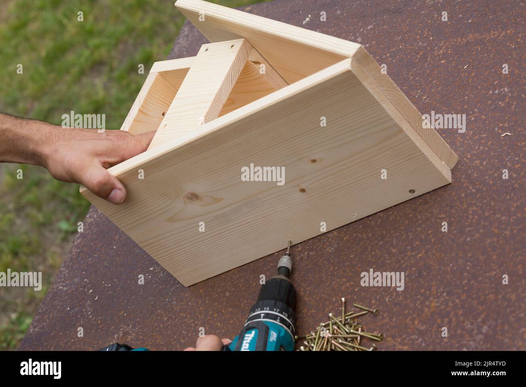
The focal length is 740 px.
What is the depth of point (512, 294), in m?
0.766
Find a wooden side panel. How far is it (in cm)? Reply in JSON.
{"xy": [271, 206], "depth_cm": 86.7}
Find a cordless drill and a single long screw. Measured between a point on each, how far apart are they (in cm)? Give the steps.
Cordless drill: pixel (263, 316), depth ≈ 81.6 cm
Single long screw: pixel (365, 335), depth ≈ 80.6 cm
Gap in the image plane ≈ 11.3 cm
Depth gap = 81.6 − 80.6 = 1.0 cm
Total distance = √(gap in the image plane² + depth gap²) = √(11.3² + 1.0²) = 11.3 cm
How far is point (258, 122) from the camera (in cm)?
77.6
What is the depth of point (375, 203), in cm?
86.8
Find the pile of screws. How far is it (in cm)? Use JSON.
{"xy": [342, 332], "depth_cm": 81.9}
